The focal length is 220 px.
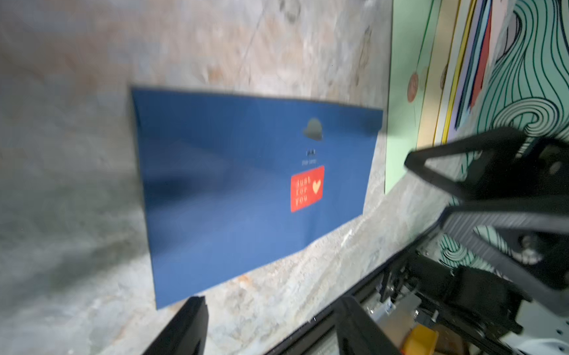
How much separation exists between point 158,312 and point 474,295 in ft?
1.444

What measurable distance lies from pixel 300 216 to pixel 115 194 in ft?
0.424

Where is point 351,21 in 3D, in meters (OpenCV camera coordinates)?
(0.048, -0.106, 0.166)

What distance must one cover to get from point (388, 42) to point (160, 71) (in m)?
0.197

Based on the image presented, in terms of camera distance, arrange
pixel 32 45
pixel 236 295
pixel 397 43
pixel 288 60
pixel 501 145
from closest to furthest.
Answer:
pixel 32 45, pixel 288 60, pixel 236 295, pixel 501 145, pixel 397 43

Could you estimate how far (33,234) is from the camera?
0.077 m

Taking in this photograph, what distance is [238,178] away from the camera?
0.134 metres

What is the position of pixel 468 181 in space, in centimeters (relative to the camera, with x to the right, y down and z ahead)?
(16.7, 0.4, 21.3)

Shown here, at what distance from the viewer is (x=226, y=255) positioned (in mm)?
143

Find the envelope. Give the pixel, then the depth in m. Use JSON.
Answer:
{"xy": [233, 191], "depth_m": 0.134}

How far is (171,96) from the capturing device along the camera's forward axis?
0.319 feet

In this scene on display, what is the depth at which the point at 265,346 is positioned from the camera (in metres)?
0.203

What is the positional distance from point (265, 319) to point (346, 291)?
0.483 feet

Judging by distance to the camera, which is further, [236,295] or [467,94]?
[467,94]

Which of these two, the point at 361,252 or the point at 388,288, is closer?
the point at 361,252

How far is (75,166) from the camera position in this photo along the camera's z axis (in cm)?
8.1

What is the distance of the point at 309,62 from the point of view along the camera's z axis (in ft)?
0.486

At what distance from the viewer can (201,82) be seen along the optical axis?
0.344 ft
